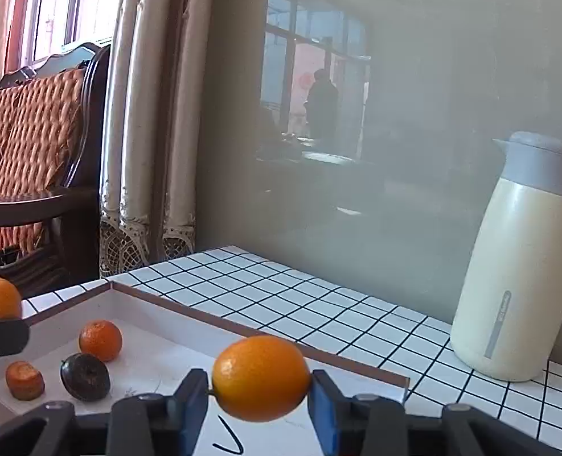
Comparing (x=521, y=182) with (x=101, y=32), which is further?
(x=101, y=32)

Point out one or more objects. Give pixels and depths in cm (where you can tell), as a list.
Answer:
- jug (531, 262): 38.4 cm
- table (554, 433): 31.9 cm
- chair (1, 160): 109.6 cm
- tray (263, 334)

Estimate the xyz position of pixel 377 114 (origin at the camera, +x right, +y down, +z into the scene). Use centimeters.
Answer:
(14.5, -17.3, 61.1)

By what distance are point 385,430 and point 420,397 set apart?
13.62 inches

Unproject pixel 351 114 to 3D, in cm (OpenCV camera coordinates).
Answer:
(10.8, -17.8, 63.6)

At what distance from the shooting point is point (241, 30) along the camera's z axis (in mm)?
740

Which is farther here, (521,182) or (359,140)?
(359,140)

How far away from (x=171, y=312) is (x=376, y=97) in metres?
0.427

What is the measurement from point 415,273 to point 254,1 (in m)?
0.560

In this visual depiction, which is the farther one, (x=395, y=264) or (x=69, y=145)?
(x=69, y=145)

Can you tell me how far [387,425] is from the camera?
7.9 centimetres

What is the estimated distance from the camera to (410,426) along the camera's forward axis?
0.275 ft

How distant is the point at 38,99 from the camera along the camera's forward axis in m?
0.976

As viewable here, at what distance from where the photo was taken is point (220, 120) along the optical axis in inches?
31.13

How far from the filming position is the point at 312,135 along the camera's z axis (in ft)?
2.233

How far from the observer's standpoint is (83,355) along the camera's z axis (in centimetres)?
31.8

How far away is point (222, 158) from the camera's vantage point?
799 mm

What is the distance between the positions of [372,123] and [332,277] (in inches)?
9.99
